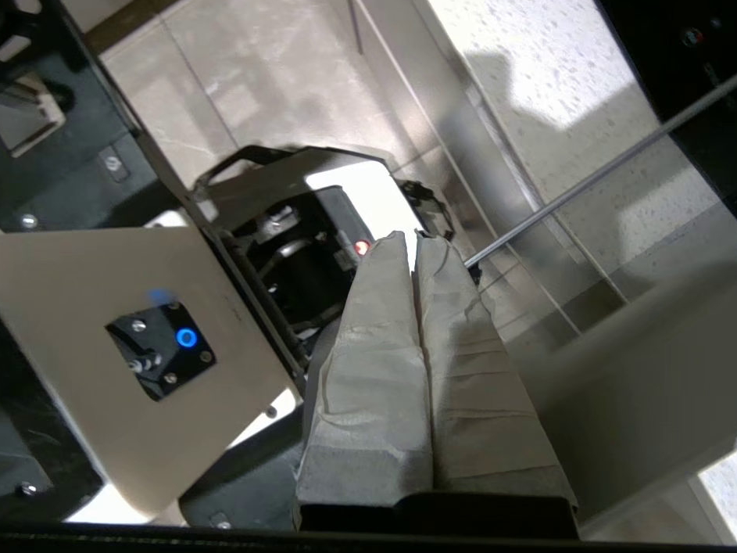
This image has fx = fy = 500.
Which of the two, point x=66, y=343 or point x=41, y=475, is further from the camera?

Probably point x=66, y=343.

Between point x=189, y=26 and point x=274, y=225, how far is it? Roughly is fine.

About 61 cm.

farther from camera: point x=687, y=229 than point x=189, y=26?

No.

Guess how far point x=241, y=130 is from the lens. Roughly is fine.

Point x=241, y=130 sits about 120 cm away.

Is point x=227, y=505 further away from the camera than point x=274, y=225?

No.

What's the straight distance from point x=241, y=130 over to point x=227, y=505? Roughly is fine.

96 cm or so.

